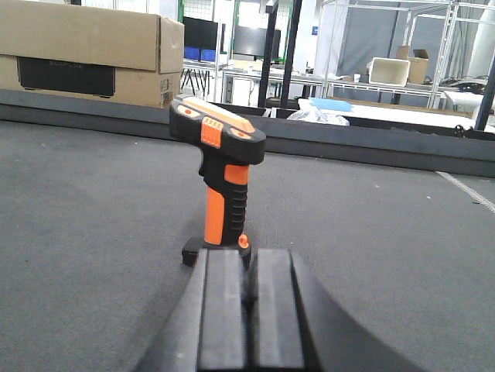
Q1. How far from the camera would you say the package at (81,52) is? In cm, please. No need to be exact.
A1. about 94 centimetres

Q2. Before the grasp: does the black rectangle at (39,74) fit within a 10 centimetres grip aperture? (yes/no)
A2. yes

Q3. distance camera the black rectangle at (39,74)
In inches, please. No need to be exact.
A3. about 38 inches

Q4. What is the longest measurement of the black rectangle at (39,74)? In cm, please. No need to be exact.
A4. about 24 centimetres

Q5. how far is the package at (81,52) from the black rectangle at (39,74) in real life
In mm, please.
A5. about 128 millimetres

